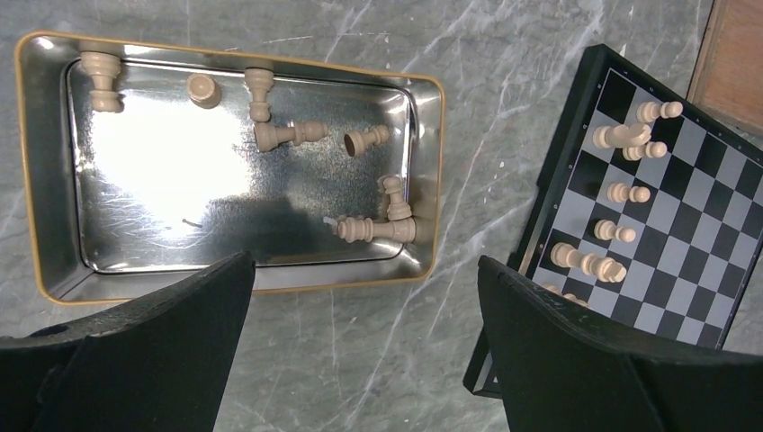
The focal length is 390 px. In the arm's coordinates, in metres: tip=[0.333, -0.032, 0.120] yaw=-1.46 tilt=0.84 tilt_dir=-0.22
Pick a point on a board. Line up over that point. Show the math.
Board: pixel (690, 258)
Going straight down, the gripper lands at: (313, 227)
Gap right in the picture: about 0.344 m
Gap up in the picture: about -0.037 m
Picture right, in the arm's axes = (cos(yaw), sin(yaw)) = (cos(-1.46), sin(-1.46)) = (0.111, -0.994)
Picture up, in the arm's axes = (-sin(yaw), cos(yaw)) = (0.994, 0.111)
Move = gap right * picture right + gap up * picture up = 0.344 * (0.111, -0.994) + (-0.037) * (0.994, 0.111) = (0.001, -0.346) m
Goal = tip + move = (0.333, -0.032) + (0.001, -0.346) = (0.334, -0.378) m
Length of the move = sqrt(0.001^2 + (-0.346)^2) = 0.346 m
Lined up before the move (within 0.02 m)? 0.346 >= 0.02, so no
